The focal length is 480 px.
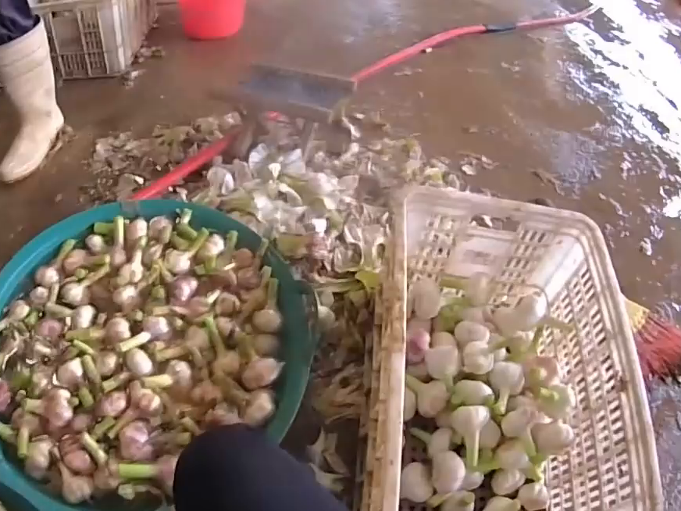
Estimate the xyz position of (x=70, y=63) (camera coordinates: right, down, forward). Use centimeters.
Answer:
(-84.4, -59.2, 125.0)

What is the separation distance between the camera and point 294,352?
0.68 metres

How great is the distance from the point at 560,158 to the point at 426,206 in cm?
80.9

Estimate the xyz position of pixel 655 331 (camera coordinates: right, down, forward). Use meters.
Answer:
(0.734, 0.185, 0.940)

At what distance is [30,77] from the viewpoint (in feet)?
3.04

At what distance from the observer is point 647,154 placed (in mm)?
1448

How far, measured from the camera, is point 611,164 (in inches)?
52.80

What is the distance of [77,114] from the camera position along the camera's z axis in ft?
4.06

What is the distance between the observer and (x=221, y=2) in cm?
140.0

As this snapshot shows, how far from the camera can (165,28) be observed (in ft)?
5.07

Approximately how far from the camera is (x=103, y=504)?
50.1 centimetres

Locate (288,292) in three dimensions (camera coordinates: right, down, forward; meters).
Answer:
(-0.079, 0.056, 0.735)

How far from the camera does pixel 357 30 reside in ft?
5.41
